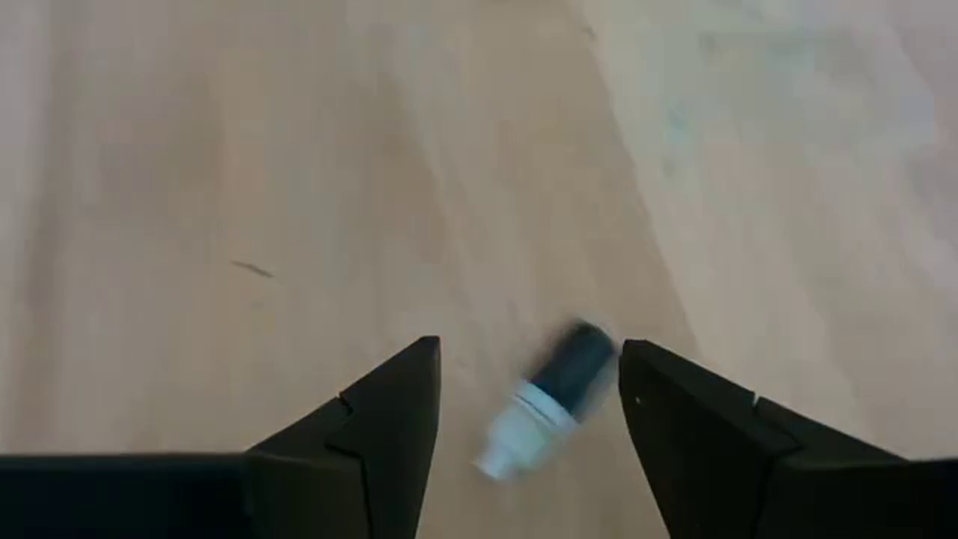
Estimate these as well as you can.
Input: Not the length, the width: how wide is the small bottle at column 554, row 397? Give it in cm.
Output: 2.0 cm.
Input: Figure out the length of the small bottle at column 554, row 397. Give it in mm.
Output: 53 mm.
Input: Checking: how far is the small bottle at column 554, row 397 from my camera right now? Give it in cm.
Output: 13.7 cm.
